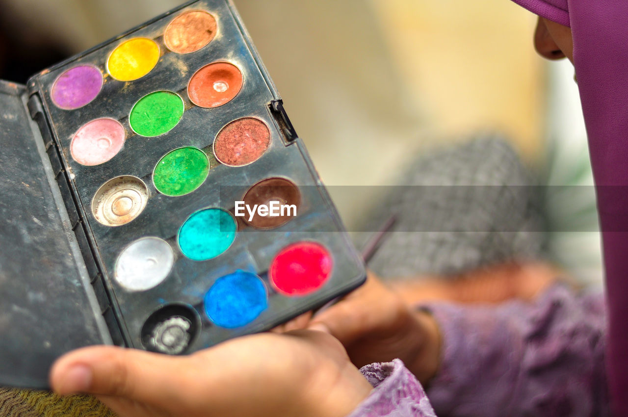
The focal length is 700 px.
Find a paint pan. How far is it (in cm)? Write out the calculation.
Position in the image: (271, 196)
Endpoints: (244, 217), (298, 189)
Size in pixels = sqrt((298 - 244)**2 + (217 - 189)**2) = 61 px
Actual size ~ 2.5 cm
Depth = focal length * actual size / size in pixels = 700 * 2.5 / 61 = 28.7 cm
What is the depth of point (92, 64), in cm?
31.9
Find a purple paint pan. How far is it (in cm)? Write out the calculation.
Position in the image: (76, 87)
Endpoints: (53, 102), (100, 72)
Size in pixels = sqrt((100 - 53)**2 + (102 - 72)**2) = 56 px
Actual size ~ 2.5 cm
Depth = focal length * actual size / size in pixels = 700 * 2.5 / 56 = 31.2 cm
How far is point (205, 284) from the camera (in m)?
0.277
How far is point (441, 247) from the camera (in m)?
0.453
